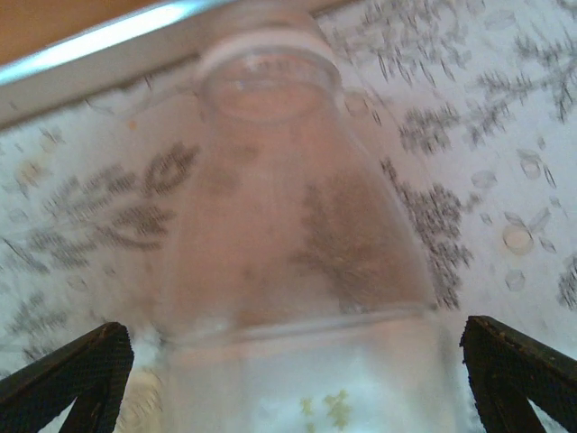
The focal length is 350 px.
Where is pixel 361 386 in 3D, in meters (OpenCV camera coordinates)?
(0.023, 0.054, 0.113)

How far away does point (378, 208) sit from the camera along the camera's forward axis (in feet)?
0.40

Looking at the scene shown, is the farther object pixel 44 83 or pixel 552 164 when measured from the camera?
pixel 44 83

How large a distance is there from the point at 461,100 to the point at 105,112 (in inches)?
5.40

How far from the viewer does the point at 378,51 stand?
134 mm

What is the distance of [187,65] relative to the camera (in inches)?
5.56

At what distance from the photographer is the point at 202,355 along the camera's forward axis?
0.12 m

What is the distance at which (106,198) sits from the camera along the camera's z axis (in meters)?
0.13

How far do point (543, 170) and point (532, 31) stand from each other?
0.179 feet

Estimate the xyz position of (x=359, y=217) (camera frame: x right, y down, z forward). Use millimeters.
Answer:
(24, -1, 123)

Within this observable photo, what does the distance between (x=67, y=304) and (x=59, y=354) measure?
0.204 feet

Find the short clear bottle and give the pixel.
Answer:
(288, 234)

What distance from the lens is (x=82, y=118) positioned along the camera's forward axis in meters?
0.14

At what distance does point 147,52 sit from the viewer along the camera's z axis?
146mm

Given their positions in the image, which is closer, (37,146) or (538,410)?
(538,410)

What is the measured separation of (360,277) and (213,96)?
8.9 cm

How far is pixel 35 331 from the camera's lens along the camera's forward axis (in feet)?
0.41
